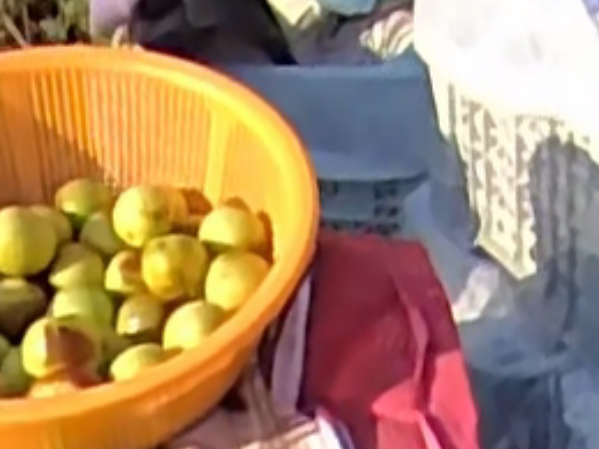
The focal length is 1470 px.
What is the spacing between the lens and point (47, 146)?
84.1 cm

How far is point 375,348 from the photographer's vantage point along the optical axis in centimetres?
73.5

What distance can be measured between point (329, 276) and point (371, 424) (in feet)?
0.375

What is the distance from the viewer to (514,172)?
1044 mm

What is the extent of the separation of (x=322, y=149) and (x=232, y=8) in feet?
0.710

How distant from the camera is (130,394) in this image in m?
0.633

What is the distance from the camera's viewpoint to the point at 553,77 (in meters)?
0.915

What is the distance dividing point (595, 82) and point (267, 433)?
0.318 metres

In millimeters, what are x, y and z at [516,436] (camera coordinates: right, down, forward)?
(144, 140, 983)

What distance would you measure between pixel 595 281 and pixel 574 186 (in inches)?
2.50

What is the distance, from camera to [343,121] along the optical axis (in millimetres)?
1487

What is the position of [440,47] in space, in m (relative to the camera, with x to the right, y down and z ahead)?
(0.101, -0.127, 1.046)

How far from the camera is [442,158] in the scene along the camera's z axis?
46.77 inches

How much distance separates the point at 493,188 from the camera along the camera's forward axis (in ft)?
3.559

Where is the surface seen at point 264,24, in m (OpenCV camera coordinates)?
(-0.039, -0.225, 1.642)

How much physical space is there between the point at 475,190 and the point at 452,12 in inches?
6.64

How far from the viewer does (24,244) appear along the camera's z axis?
2.478 ft
